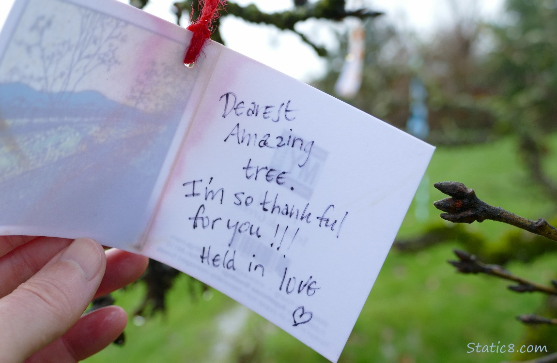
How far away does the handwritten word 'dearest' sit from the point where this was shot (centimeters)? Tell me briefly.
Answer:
Around 14.8 cm.
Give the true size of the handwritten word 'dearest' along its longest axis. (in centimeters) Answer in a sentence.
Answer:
It's about 2.2 cm long.
